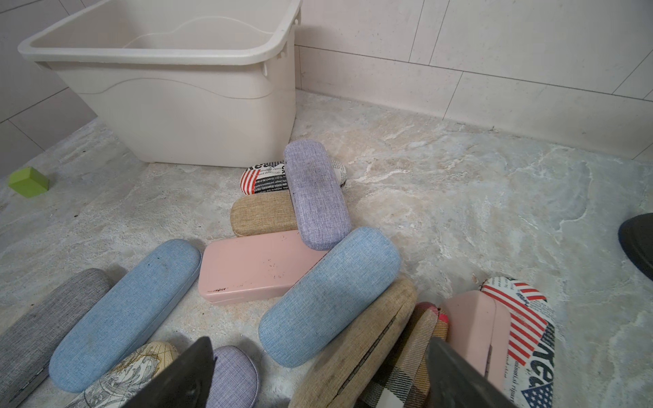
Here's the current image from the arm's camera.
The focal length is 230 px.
<question>How far does the TCP still need to travel forward to reach the level of the pink case near <255, 267> in inches? Digits only.</question>
<answer>6.0</answer>
<question>Tell me the sideways distance I'd have to cover to line up with the pink case near <255, 267>. Use inches. Digits only. Positive means right.</question>
<answer>-2.9</answer>
